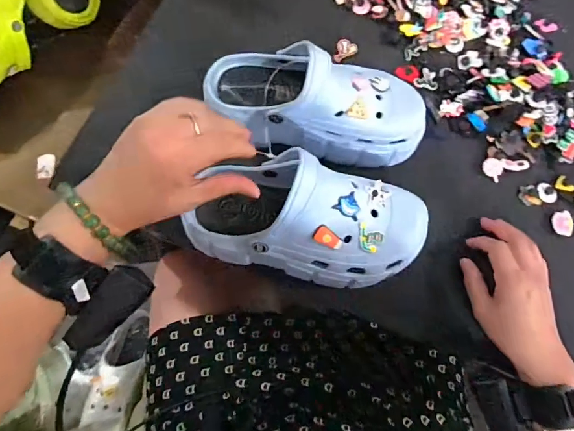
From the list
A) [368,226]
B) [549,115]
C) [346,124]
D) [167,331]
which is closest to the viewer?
[368,226]

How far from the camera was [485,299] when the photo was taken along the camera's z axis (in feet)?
1.374

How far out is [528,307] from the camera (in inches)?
15.34

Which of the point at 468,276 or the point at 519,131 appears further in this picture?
the point at 519,131

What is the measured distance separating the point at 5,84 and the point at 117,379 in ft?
1.638

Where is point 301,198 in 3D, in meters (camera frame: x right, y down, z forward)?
(0.013, -0.015, 0.356)

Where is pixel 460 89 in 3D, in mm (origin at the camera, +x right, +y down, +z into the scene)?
(222, -161, 510)

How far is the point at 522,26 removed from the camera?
54.7 cm

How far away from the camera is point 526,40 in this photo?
0.536m

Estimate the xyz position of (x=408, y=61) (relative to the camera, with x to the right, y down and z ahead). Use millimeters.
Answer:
(163, -205, 535)

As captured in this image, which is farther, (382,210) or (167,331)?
(167,331)

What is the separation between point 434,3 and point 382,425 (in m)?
0.588

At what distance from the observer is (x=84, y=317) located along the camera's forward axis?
12.06 inches

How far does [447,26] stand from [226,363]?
0.562 m

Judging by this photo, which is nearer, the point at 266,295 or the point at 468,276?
the point at 468,276

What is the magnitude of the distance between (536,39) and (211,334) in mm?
613

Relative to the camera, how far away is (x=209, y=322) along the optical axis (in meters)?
0.612

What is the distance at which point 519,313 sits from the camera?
1.292 feet

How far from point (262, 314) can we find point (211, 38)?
41.9cm

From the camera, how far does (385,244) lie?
388mm

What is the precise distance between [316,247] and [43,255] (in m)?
0.224

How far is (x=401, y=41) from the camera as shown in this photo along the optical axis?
0.549 m

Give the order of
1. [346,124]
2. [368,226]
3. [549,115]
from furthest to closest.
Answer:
[549,115] > [346,124] > [368,226]
